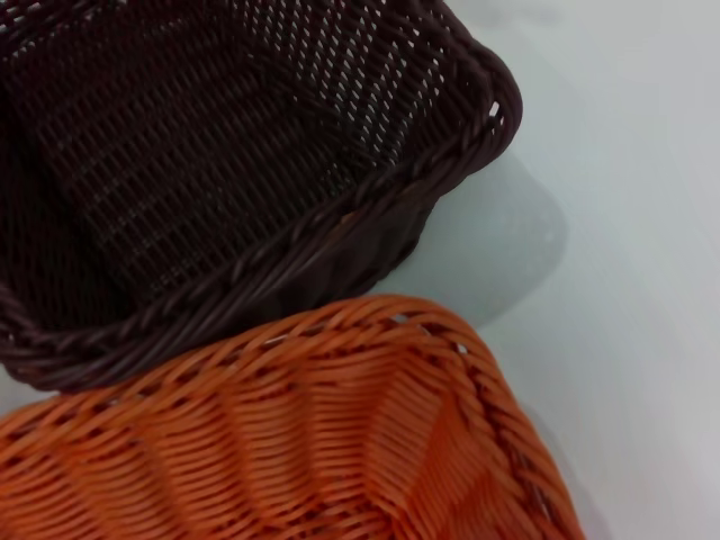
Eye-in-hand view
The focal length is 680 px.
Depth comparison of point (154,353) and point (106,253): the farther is point (106,253).
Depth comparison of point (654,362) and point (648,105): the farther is point (648,105).
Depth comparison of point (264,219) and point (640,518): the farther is point (264,219).
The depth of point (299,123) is 398 mm.
